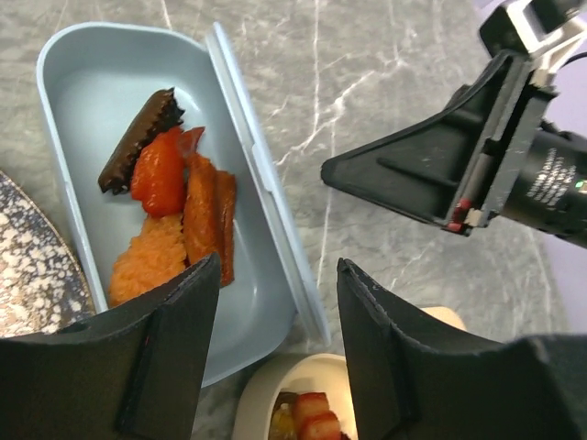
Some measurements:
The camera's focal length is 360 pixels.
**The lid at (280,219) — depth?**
~16.8 centimeters

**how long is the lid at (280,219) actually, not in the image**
~16.3 centimeters

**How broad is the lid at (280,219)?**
~1.1 centimeters

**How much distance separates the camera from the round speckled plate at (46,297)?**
~16.5 centimeters

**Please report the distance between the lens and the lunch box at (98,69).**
~20.3 centimeters

